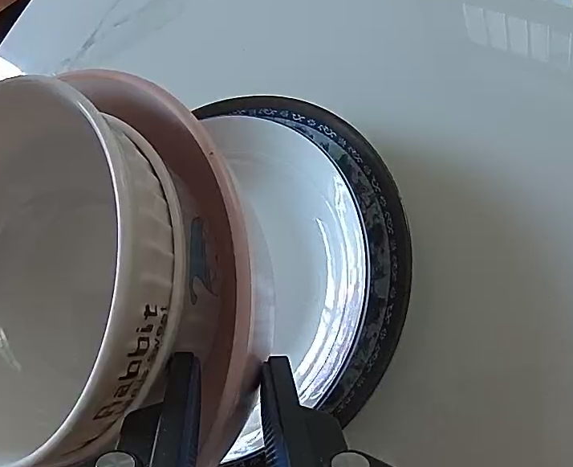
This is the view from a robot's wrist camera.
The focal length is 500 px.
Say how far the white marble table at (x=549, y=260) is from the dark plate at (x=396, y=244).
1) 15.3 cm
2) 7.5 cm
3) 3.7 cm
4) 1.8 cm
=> 2
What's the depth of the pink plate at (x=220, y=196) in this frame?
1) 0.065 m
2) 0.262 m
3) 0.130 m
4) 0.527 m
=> 3
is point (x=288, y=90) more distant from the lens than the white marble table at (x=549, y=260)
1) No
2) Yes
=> 2
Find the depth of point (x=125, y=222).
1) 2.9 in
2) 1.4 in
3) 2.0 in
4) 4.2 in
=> 4
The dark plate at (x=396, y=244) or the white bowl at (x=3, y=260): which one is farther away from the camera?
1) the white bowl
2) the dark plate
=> 2
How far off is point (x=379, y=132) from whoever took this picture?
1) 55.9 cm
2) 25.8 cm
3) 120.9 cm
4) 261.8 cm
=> 2
